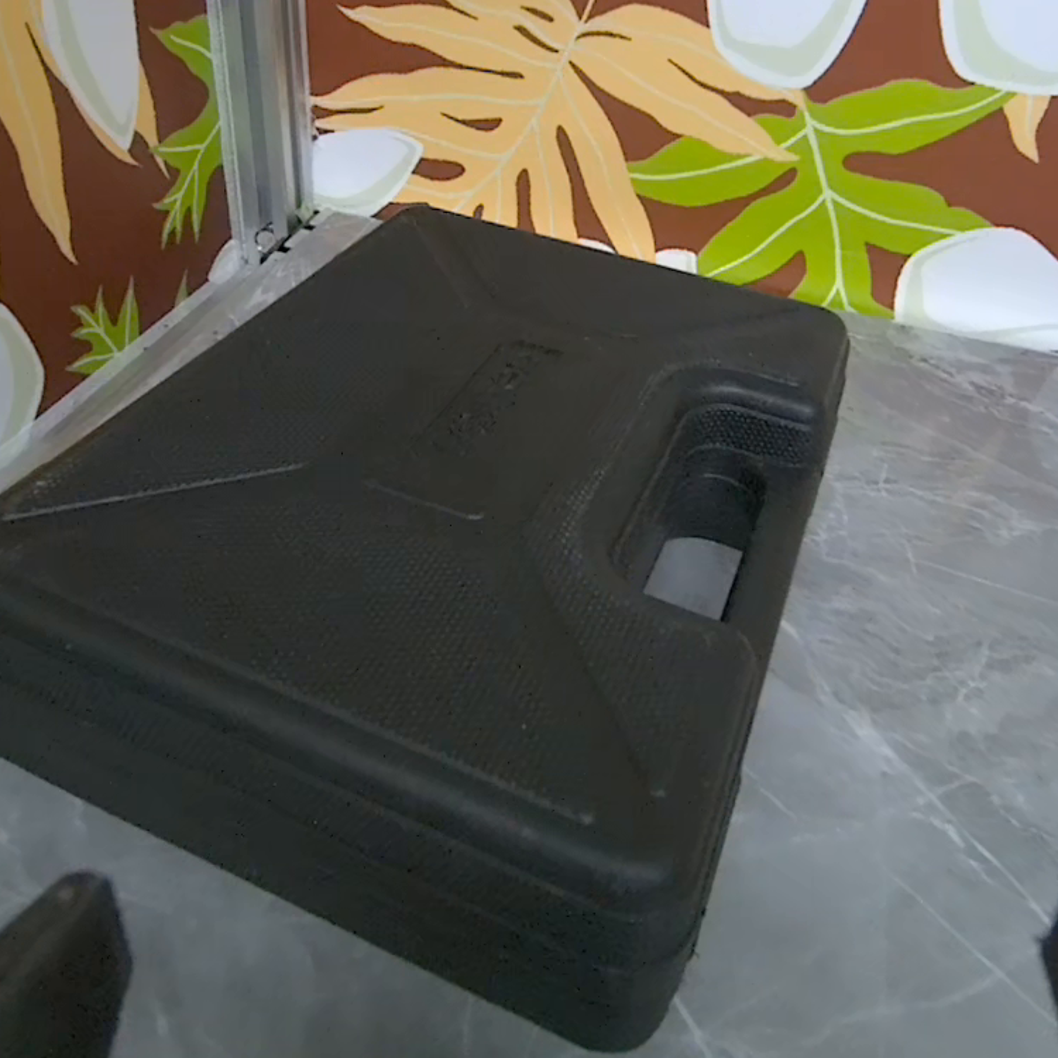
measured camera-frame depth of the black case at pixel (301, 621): 206 mm.
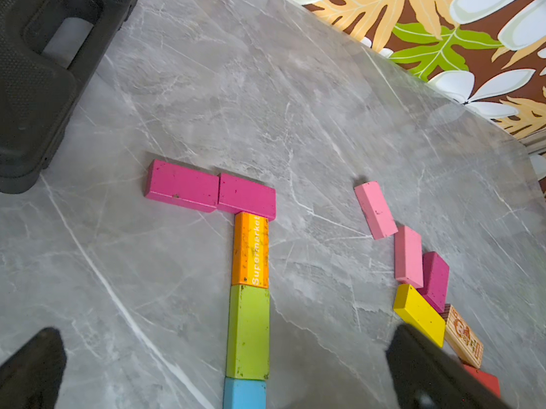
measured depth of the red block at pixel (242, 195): 302 mm.
